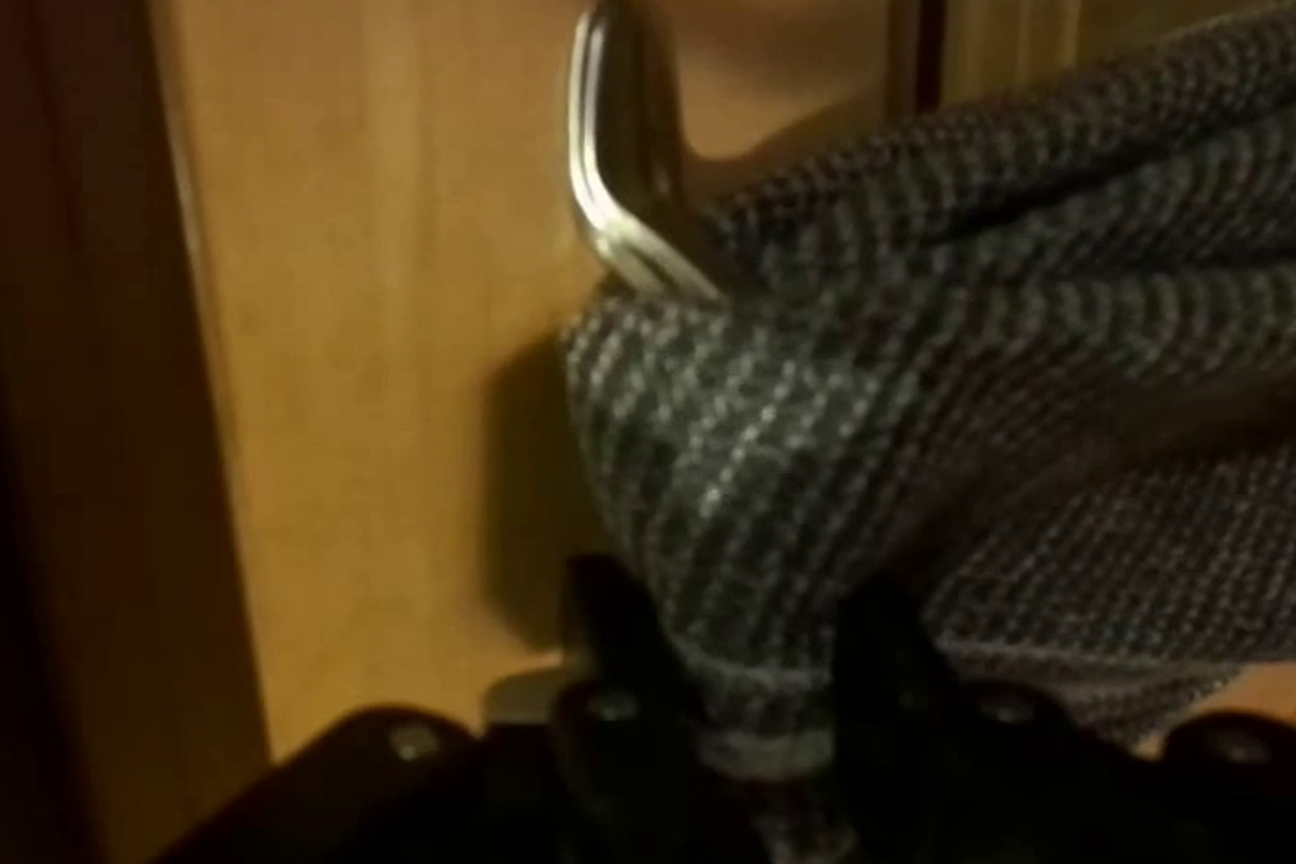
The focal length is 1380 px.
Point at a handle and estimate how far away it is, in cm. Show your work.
Pixel: (606, 174)
Edge pixels: (589, 8), (663, 293)
Size in pixels = sqrt((663 - 589)^2 + (293 - 8)^2) = 294 px
Actual size: about 3.2 cm
Distance = focal length * actual size / size in pixels = 1380 * 3.2 / 294 = 15.0 cm
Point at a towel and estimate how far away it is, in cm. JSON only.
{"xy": [1117, 372], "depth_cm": 15.5}
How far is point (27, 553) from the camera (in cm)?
12.9
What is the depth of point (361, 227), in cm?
13.6
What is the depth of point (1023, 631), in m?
0.171
